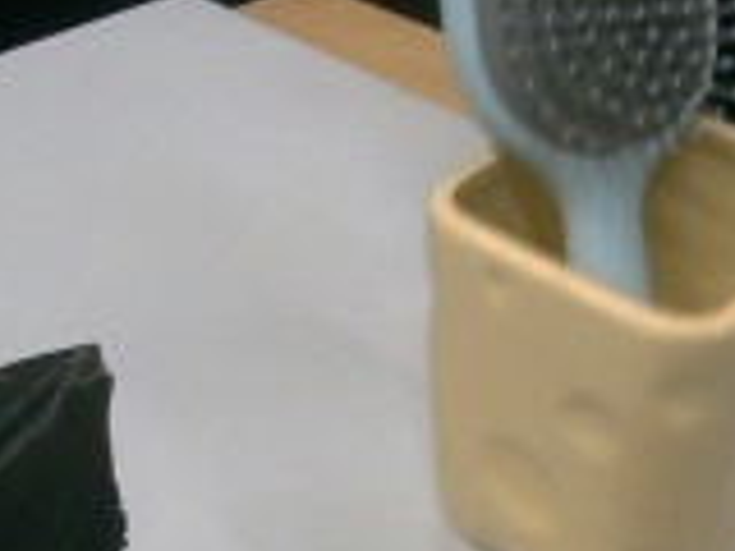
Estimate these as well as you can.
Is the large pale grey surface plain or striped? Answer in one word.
Plain
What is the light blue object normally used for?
Brushing hair
What's the camera-distance offset of the spot at [548, 190] beyond the pale yellow square cup at [640, 401]?
around 4.5 cm
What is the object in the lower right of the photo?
It is a pale yellow, square-shaped cup with dimples on its side.
For this photo, is the spot at [548, 296] or the spot at [2, 199] closer to the camera?
the spot at [548, 296]
Who is nearer to the camera, the spot at [365, 291] or the light blue hairbrush at [594, 11]?
the light blue hairbrush at [594, 11]
hey which is further back, the spot at [314, 80] or the spot at [608, 530]
the spot at [314, 80]
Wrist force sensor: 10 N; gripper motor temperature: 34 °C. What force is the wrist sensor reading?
The wrist force sensor is reading 10 N.
